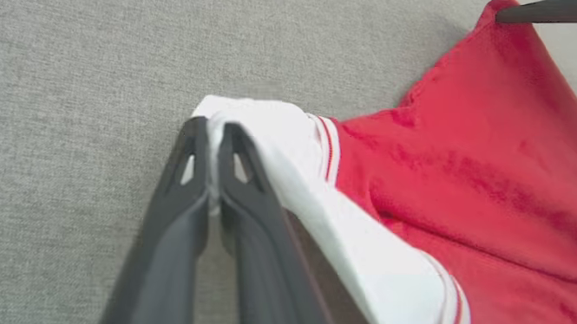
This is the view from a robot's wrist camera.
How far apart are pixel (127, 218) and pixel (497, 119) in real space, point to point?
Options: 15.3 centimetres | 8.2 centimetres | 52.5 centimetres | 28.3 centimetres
28.3 centimetres
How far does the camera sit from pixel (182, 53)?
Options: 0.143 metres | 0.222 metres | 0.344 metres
0.222 metres
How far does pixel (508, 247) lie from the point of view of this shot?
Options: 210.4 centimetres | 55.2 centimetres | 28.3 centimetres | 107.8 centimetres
28.3 centimetres
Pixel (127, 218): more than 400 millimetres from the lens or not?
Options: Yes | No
No
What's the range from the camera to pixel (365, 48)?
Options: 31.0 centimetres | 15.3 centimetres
31.0 centimetres
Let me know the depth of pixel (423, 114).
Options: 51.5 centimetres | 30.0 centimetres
30.0 centimetres
